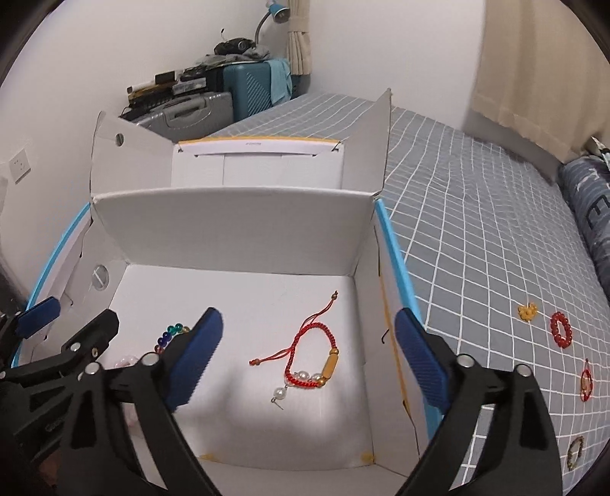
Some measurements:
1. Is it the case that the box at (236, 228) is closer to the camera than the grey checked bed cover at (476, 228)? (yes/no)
yes
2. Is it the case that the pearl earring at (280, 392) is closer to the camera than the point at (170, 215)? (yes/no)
yes
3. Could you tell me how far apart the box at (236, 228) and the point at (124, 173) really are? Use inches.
8.5 inches
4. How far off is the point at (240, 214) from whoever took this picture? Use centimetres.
21.9 centimetres
